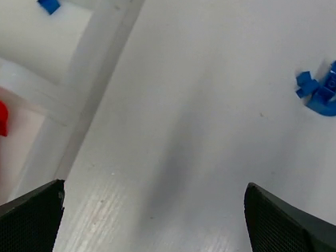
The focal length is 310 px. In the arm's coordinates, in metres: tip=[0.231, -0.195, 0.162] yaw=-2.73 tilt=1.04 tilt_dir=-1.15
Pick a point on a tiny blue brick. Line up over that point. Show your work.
Tiny blue brick: pixel (49, 2)
Spot straight below the gripper: (163, 195)
Offset right in the picture ≈ -0.119 m
Offset up in the picture ≈ 0.194 m
Picture right, in the arm's axes = (cos(yaw), sin(yaw)) = (cos(-2.73), sin(-2.73)) = (-0.916, -0.400)
Picture up, in the arm's axes = (-sin(yaw), cos(yaw)) = (0.400, -0.916)
Move = offset right * picture right + offset up * picture up = -0.119 * (-0.916, -0.400) + 0.194 * (0.400, -0.916) = (0.187, -0.130) m
Target = tip + move = (0.231, -0.195) + (0.187, -0.130) = (0.418, -0.325) m
Distance to move = sqrt(0.187^2 + (-0.130)^2) = 0.228 m
Lined up before the move (within 0.02 m)? 0.228 >= 0.02, so no
